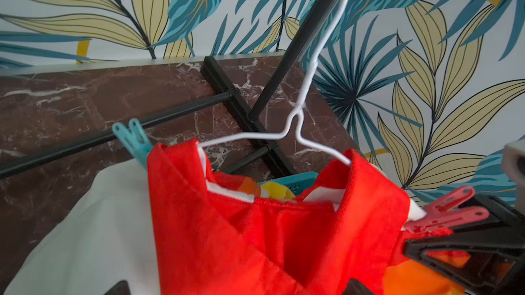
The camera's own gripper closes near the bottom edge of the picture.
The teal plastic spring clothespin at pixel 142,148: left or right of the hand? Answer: Left, judging by the image.
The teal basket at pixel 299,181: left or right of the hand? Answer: Right, judging by the image.
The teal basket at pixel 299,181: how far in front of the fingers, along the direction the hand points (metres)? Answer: About 0.278 metres, forward only.
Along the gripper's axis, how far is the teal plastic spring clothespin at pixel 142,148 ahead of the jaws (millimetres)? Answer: I'd say 110 millimetres.
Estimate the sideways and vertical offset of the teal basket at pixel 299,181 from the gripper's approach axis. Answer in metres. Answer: Move the gripper 0.113 metres right and 0.115 metres down.
